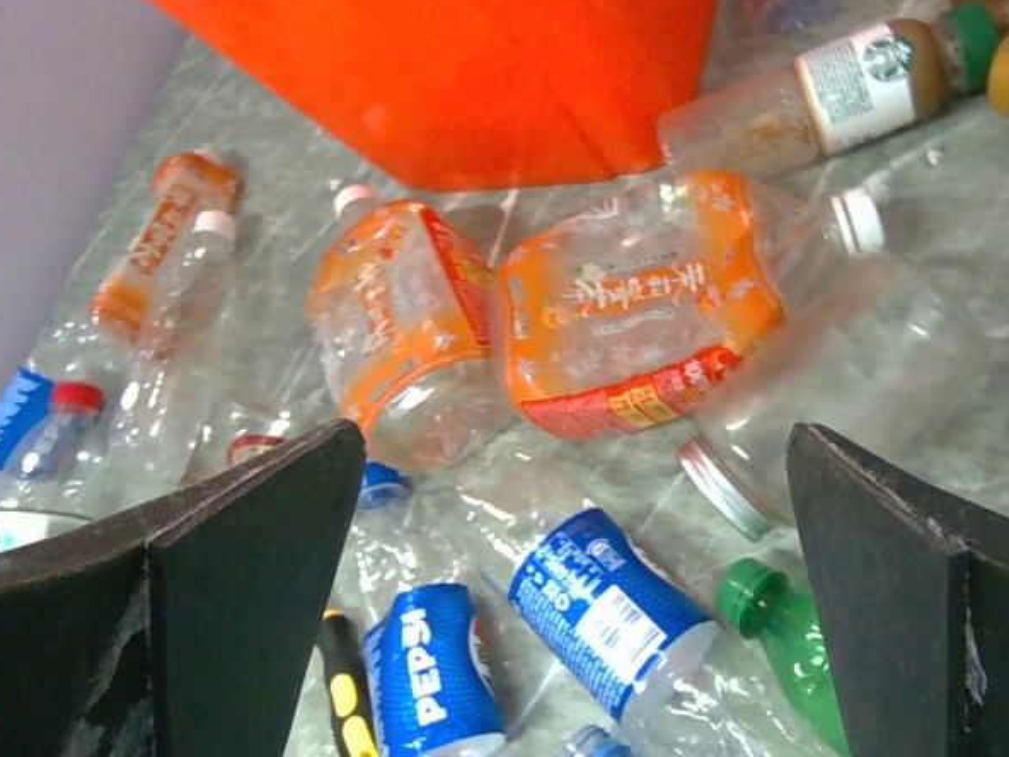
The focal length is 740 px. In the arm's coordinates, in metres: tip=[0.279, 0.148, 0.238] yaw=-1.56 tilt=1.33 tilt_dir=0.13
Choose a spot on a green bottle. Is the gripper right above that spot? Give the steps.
Green bottle: at (767, 611)
Where the gripper would land: (808, 578)
Gap right in the image: about -0.013 m
Gap up in the image: about -0.016 m
Image right, in the arm's axes = (cos(yaw), sin(yaw)) = (cos(-1.56), sin(-1.56)) = (0.011, -1.000)
Image up, in the arm's axes = (-sin(yaw), cos(yaw)) = (1.000, 0.011)
Move = gap right * image right + gap up * image up = -0.013 * (0.011, -1.000) + (-0.016) * (1.000, 0.011) = (-0.016, 0.013) m
Target = tip + move = (0.279, 0.148) + (-0.016, 0.013) = (0.263, 0.161) m
Distance to move = sqrt((-0.016)^2 + 0.013^2) = 0.021 m
Lined up (within 0.02 m)? 0.021 >= 0.02, so no
